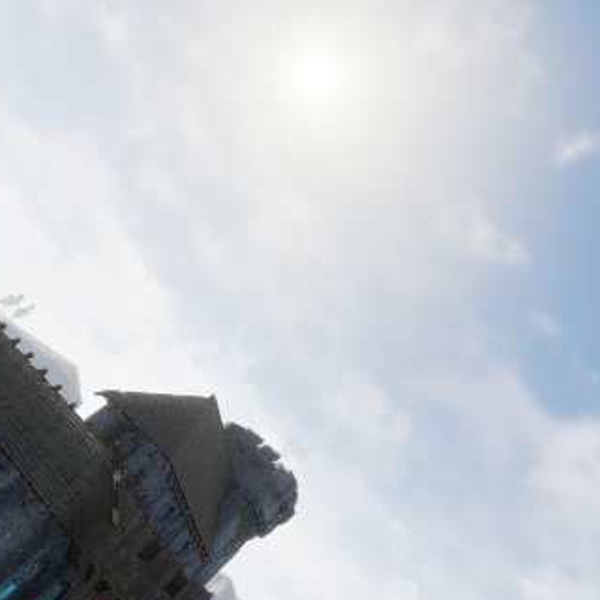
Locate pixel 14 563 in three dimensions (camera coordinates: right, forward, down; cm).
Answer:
(-1165, 2797, 1069)

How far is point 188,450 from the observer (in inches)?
1605

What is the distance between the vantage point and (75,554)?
31.0 meters

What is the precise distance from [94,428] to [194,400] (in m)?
6.55

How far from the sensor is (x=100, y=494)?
1228 inches

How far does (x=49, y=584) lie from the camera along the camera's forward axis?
30.3m

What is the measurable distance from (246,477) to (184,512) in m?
10.6

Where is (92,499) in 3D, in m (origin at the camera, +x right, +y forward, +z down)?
(-9.42, 30.56, 9.03)

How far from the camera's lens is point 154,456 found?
3845 centimetres

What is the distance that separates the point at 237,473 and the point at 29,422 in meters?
25.2

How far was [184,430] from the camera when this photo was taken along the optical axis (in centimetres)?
4052

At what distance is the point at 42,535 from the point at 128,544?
12.1 ft

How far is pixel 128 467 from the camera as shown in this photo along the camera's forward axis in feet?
125

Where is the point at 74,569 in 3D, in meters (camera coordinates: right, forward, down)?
(-10.23, 30.94, 12.21)

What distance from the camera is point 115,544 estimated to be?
28180 mm

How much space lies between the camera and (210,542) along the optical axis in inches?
1957
